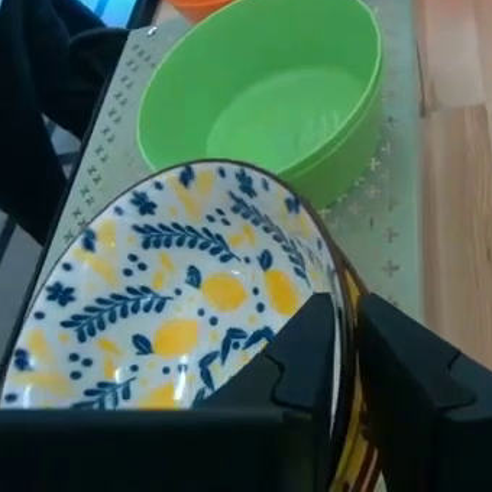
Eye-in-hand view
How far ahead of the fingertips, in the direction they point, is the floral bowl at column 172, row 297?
0.049 meters.
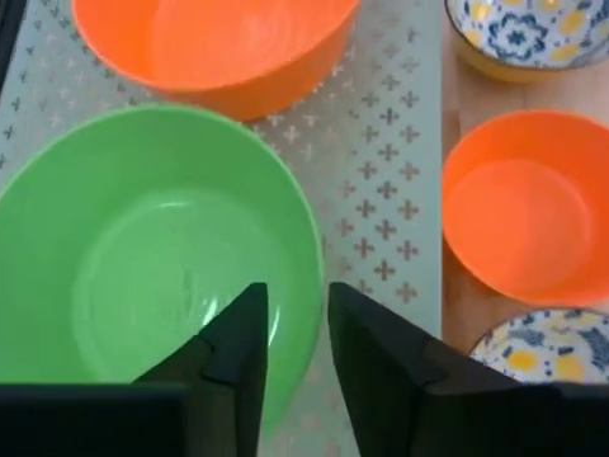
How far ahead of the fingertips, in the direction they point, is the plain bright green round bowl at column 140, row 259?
0.060 meters.
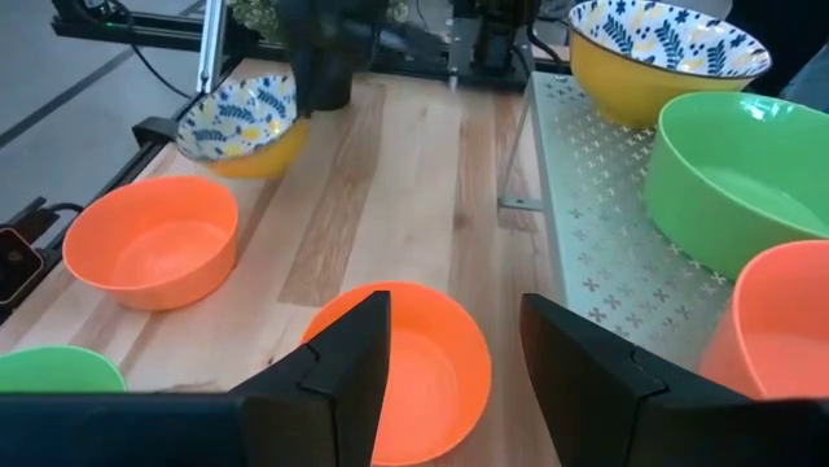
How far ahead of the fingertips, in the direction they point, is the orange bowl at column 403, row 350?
0.162 meters.
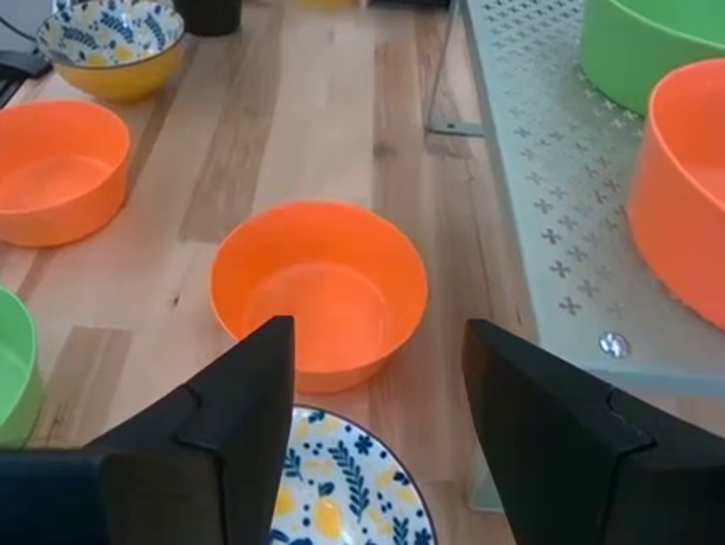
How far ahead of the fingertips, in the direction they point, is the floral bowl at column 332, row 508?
0.095 meters.
